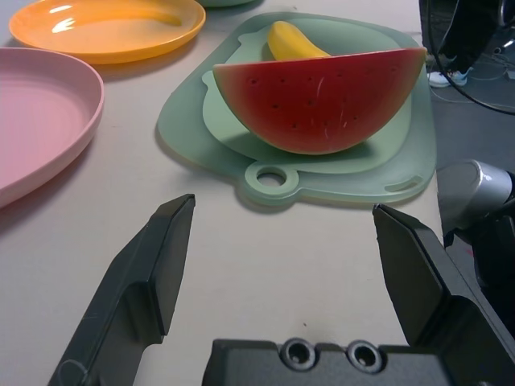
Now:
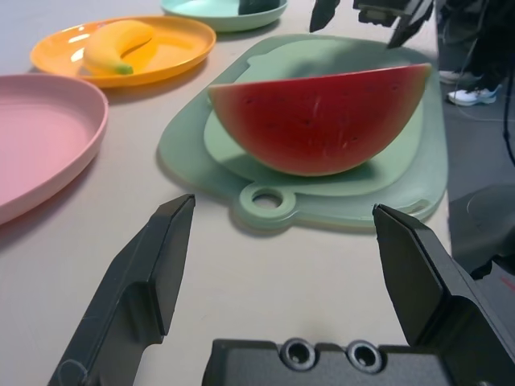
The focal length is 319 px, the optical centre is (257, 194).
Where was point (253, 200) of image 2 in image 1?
[258, 178]
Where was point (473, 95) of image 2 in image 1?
[446, 77]
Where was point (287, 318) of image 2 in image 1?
[298, 287]
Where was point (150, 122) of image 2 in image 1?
[145, 101]
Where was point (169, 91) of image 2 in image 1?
[161, 69]
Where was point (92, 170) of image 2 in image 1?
[91, 149]
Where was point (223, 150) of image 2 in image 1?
[224, 130]
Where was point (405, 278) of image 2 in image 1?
on the gripper
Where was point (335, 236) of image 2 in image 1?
[336, 211]
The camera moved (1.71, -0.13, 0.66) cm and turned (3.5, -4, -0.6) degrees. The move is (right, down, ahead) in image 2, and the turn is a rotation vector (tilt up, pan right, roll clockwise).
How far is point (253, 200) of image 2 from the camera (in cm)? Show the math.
In image 1: (258, 178)
Lens distortion: small
With the camera's turn undone = (258, 178) rotated by (-3.5, 4, 0.6) degrees = (280, 198)
Disparity in x = 280 - 253 = 27 px
Pixels from centre = 280 - 257 = 23 px
Depth = (focal length · move right - pixels from centre · move ahead) / disparity = (319 · 1.71 - 23 · 0.66) / 27 = (545.49 - 15.18) / 27 = 530.31 / 27 = 19.6 cm
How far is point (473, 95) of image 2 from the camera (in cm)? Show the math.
In image 1: (446, 77)
Lens distortion: small
With the camera's turn undone = (446, 77) rotated by (-3.5, 4, 0.6) degrees = (474, 96)
Disparity in x = 474 - 473 = 1 px, too small to triangulate
Depth by eye ≈ 185.7 cm
